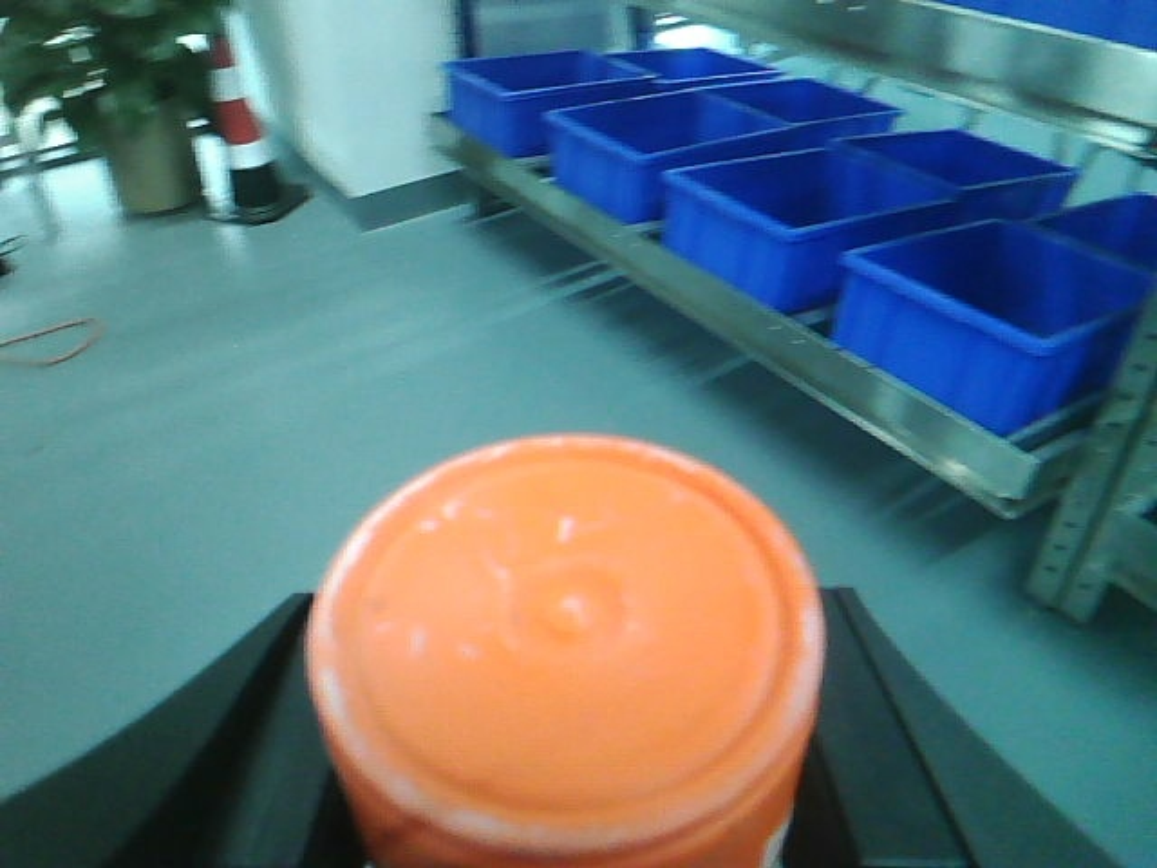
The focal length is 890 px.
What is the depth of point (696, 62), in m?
2.526
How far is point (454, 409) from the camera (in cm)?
188.9
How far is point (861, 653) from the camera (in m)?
0.103
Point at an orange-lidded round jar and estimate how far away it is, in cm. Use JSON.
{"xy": [564, 617], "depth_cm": 9.0}
